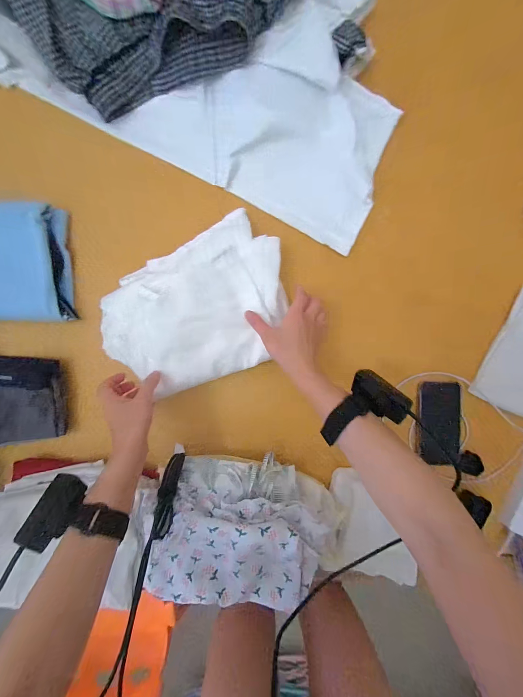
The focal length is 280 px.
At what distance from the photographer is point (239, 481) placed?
43.1 centimetres

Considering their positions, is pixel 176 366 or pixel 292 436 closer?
pixel 176 366

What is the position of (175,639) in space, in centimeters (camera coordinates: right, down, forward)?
(-23.5, 79.1, 76.5)

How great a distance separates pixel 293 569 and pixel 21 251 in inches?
33.14

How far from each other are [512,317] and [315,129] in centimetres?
46.5

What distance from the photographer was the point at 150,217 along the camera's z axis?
3.115 feet

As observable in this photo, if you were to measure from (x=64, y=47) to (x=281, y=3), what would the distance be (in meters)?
0.323

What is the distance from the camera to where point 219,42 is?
1.340ft

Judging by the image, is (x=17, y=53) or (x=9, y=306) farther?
(x=9, y=306)

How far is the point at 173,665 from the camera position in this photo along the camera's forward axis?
0.737 metres

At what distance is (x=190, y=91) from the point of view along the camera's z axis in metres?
0.454

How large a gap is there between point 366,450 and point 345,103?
0.503 meters

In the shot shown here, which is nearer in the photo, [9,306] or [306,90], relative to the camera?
[306,90]

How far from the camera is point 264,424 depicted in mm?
525

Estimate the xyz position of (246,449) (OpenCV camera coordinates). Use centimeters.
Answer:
(-2.8, 18.7, 52.0)

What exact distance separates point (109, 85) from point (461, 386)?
760 millimetres

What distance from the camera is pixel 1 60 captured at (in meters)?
0.432

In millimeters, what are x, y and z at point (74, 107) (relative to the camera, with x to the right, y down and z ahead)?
(-303, -390, 454)

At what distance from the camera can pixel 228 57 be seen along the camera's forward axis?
41.8 cm

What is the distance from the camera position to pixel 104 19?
1.334 ft

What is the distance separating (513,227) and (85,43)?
76.1 centimetres
